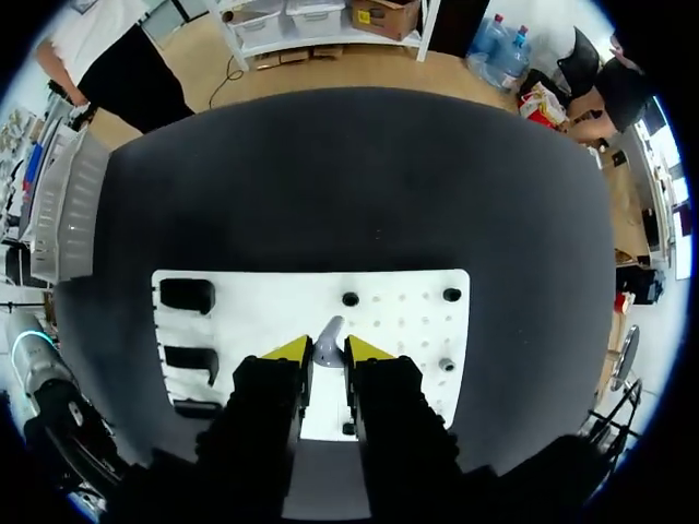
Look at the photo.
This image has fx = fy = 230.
Tell which is farther away: the spot at (486, 92) or the spot at (310, 210). Answer: the spot at (486, 92)
Tell me the distance between the camera and the spot at (301, 449). Answer: ~16.7 cm
Given the spot at (203, 84) and the spot at (174, 280), return the one closer to the camera. Answer: the spot at (174, 280)
At what distance from the camera does the spot at (340, 234) appear? Answer: ~18.3 cm
Give me the range from the camera to the spot at (256, 72). Answer: ~106.7 cm
